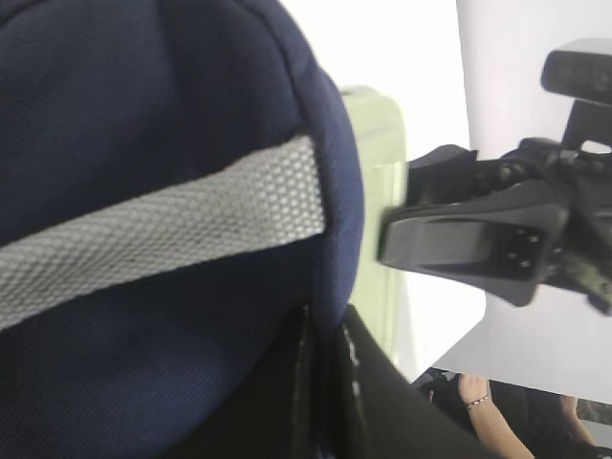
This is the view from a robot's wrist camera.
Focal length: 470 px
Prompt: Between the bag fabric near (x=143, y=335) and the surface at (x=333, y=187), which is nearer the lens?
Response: The surface at (x=333, y=187)

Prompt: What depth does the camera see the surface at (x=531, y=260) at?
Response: 19.9cm

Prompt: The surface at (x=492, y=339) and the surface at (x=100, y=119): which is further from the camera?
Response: The surface at (x=492, y=339)

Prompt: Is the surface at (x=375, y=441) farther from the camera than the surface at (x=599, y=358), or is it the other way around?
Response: The surface at (x=599, y=358)

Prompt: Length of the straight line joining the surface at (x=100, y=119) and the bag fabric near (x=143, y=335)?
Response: 5.6cm

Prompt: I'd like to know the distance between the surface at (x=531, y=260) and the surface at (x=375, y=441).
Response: 16.0cm

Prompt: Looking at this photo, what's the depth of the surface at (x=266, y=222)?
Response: 10.3cm

